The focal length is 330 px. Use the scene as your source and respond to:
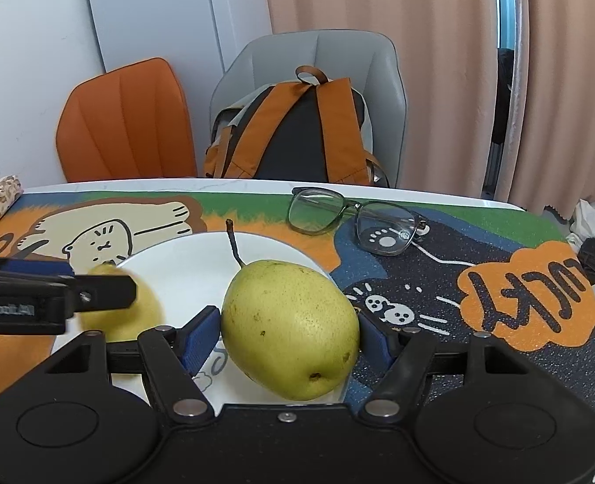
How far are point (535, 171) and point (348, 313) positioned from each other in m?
1.598

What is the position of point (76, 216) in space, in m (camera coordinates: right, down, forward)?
(-0.324, -0.036, 0.401)

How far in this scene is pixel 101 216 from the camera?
390 mm

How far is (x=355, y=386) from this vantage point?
18.8 centimetres

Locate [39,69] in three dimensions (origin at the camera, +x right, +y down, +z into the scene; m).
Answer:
(-0.815, -0.543, 0.686)

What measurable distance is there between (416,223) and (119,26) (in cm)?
113.4

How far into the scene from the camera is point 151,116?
0.894 metres

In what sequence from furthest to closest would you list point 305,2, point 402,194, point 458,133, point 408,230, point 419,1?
1. point 458,133
2. point 305,2
3. point 419,1
4. point 402,194
5. point 408,230

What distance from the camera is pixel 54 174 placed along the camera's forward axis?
83.6cm

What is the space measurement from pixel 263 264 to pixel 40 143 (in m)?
1.057

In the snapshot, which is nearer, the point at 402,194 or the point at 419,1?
the point at 402,194

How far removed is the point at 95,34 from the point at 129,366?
1321mm

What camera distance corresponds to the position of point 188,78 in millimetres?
913

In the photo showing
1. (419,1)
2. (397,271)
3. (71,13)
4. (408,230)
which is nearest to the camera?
(397,271)

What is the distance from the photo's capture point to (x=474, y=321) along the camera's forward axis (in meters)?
0.213

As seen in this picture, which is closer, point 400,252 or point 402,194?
point 400,252

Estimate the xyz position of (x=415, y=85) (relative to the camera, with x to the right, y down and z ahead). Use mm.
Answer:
(494, -640, 1183)

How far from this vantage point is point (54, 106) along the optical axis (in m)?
0.785

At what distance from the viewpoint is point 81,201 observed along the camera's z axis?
43.9 cm

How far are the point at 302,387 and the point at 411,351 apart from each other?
1.95 inches

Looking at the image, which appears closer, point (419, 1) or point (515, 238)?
point (515, 238)

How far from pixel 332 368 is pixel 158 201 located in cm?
35.7

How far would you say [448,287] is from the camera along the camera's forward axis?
0.241m
